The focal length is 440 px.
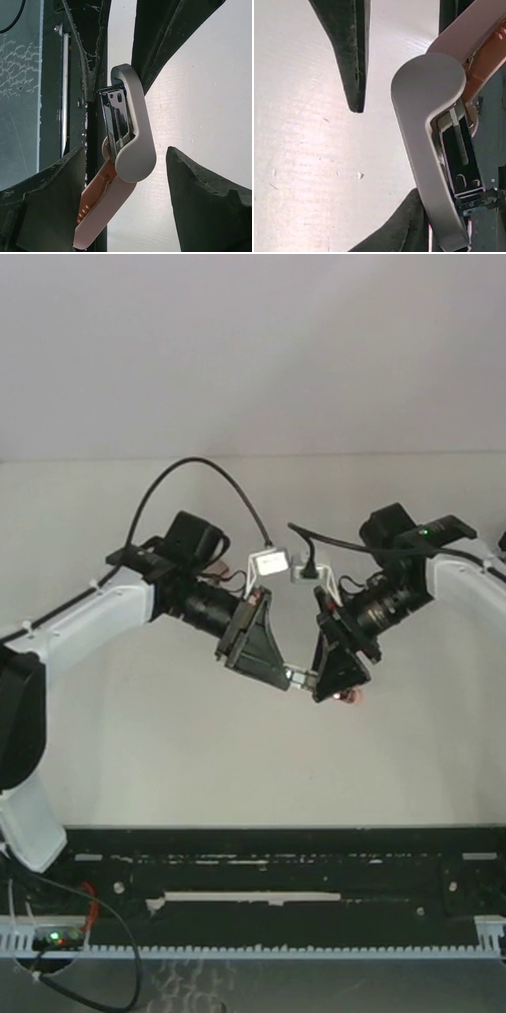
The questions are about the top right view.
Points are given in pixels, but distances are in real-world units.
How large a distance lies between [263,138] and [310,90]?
0.05 meters

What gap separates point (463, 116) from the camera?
14.4 centimetres

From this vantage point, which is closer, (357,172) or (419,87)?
(419,87)

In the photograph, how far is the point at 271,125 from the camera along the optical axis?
29.1cm

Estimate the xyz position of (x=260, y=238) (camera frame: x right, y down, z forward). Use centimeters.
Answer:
(-6.8, 6.6, 27.3)

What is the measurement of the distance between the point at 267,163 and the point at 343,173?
52mm

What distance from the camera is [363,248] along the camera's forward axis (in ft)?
0.32

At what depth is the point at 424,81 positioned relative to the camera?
147 mm

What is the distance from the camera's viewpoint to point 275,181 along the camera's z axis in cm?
28.5

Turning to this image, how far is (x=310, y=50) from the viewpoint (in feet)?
1.04

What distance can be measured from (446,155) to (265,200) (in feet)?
0.56

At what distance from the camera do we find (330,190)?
30.5 centimetres

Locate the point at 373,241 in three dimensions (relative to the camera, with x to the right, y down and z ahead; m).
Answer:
(-0.001, 0.026, 0.100)

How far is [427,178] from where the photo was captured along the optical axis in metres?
0.13

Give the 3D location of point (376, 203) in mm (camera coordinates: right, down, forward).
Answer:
(-2, 57, 323)

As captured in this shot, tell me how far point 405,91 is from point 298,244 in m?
0.17

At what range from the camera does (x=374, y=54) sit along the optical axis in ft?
1.15

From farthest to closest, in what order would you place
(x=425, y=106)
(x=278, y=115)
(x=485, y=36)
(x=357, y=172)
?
(x=357, y=172) > (x=278, y=115) > (x=485, y=36) > (x=425, y=106)

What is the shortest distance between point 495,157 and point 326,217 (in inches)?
7.19

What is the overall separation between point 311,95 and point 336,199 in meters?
0.07

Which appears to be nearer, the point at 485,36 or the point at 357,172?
the point at 485,36

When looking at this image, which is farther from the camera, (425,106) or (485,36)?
(485,36)

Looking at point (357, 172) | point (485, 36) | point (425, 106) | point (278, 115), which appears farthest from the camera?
point (357, 172)
